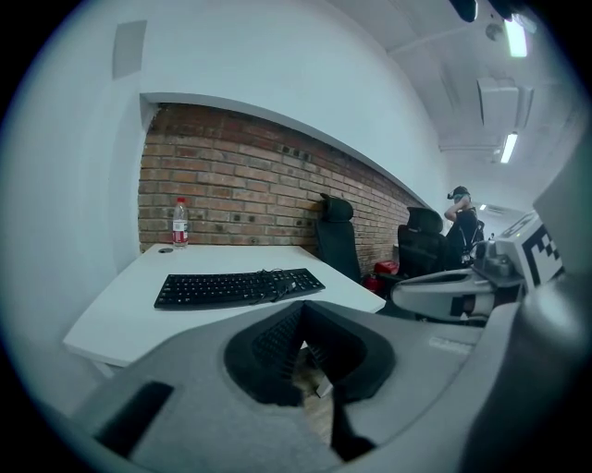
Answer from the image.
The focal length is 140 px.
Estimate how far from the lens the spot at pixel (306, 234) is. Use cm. The camera is 90.1 cm from the spot at pixel (306, 234).
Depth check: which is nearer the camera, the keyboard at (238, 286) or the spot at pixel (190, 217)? Pretty sure it's the keyboard at (238, 286).
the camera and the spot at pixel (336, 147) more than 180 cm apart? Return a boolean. False
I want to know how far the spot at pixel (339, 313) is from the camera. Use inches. Roughly 3.3 in.
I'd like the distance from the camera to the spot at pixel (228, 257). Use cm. 54.8 cm, roughly.
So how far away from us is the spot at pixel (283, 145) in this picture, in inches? About 27.6 in from the camera.
